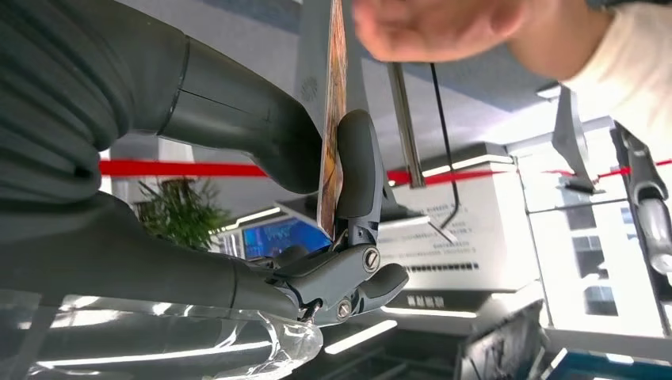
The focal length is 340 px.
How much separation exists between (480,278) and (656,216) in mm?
4024

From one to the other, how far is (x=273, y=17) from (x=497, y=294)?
4.89m

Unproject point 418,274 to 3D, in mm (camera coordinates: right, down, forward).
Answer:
(1422, 1374, 5837)

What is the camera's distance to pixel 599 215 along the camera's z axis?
509.5 centimetres

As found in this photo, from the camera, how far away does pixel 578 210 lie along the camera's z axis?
5288mm

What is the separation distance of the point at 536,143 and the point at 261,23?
221.46 inches

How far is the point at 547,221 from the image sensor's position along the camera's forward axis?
5559 millimetres

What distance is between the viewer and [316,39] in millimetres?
1206

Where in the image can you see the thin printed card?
(332, 119)

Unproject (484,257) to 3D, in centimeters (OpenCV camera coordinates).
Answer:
(227.0, 96.5, 515.9)

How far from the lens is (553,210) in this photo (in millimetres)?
5505

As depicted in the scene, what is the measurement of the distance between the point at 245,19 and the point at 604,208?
5739 mm

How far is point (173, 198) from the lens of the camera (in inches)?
101.27

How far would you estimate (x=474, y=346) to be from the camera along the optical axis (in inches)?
92.75

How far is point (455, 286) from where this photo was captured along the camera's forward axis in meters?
5.41
